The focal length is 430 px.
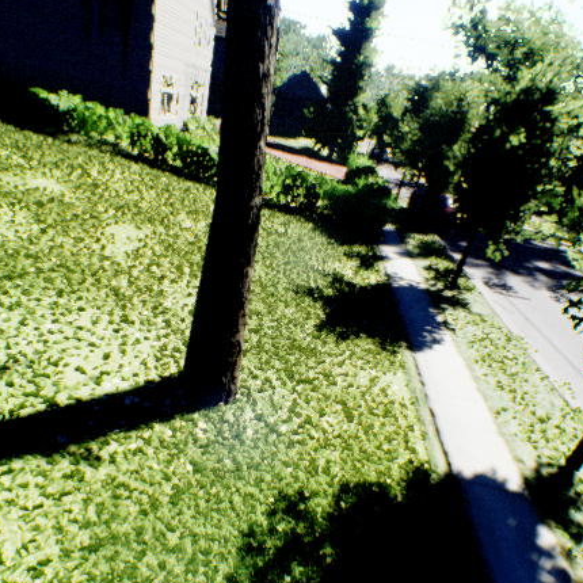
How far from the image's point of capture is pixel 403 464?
20.0ft

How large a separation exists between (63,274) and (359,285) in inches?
305

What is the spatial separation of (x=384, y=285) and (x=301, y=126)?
115 ft

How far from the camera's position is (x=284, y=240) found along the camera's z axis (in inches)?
562

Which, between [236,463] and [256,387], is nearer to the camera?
[236,463]

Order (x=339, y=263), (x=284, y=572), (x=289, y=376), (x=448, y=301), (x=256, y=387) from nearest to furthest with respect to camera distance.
(x=284, y=572) → (x=256, y=387) → (x=289, y=376) → (x=448, y=301) → (x=339, y=263)

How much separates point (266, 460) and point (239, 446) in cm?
39

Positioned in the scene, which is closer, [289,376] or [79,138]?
[289,376]

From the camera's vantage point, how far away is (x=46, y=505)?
3913 millimetres

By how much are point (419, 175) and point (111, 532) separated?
19824 mm

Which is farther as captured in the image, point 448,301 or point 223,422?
point 448,301

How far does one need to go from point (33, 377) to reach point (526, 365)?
9923mm

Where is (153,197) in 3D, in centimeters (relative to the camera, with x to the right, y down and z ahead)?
(-431, -287, 1369)

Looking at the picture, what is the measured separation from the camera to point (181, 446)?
5.09 metres

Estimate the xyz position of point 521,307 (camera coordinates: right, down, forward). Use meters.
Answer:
(7.41, 0.57, 14.32)

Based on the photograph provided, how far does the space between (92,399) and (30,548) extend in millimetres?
1964

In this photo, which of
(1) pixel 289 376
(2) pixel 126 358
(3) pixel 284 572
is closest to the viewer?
(3) pixel 284 572

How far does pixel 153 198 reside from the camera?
1345 centimetres

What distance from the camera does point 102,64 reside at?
20639 millimetres

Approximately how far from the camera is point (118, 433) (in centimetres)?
497

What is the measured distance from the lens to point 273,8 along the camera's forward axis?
4521 mm

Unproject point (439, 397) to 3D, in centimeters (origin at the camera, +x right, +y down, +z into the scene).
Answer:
(275, 201, 802)

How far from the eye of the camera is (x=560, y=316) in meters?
14.2
